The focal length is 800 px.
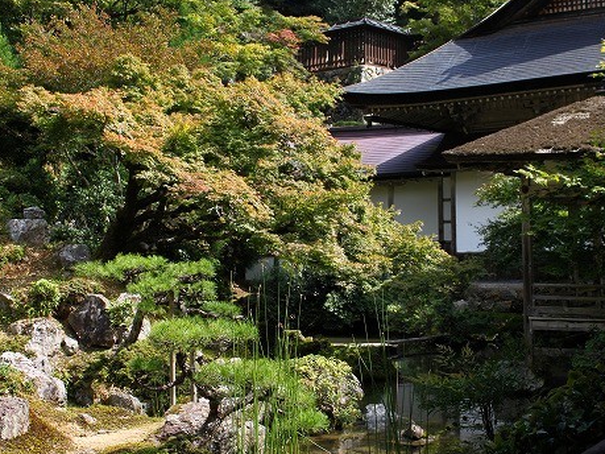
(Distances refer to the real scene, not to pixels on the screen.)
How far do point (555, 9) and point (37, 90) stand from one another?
28.4ft

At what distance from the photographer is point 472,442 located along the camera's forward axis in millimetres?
6967

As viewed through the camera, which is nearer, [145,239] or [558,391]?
[558,391]

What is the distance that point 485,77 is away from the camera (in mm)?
12363

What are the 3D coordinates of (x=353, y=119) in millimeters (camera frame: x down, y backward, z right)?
(-3152, -23350, 1511)

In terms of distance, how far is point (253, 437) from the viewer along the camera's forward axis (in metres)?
5.54

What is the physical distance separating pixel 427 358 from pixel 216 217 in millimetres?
3250

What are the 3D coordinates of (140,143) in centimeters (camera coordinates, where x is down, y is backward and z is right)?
(-99, -957, -192)

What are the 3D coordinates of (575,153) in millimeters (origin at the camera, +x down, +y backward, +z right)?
(-733, -7854, 2730)

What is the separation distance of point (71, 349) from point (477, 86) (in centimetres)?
702

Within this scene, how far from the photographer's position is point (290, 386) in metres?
5.48

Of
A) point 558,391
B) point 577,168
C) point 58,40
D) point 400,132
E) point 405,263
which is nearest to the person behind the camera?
point 558,391

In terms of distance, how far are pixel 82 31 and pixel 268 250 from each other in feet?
19.7

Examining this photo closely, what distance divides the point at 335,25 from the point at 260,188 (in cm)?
1456

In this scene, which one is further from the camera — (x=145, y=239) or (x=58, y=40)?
(x=58, y=40)

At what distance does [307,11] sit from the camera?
88.9 feet

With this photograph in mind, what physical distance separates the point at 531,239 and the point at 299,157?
3058 mm

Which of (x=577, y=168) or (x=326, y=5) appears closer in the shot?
(x=577, y=168)

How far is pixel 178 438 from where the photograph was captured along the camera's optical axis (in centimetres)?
572

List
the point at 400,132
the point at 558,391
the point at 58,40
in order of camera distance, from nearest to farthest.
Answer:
the point at 558,391 < the point at 58,40 < the point at 400,132

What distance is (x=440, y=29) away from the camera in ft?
70.6

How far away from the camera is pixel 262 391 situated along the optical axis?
5.63m

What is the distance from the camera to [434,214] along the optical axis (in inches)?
582
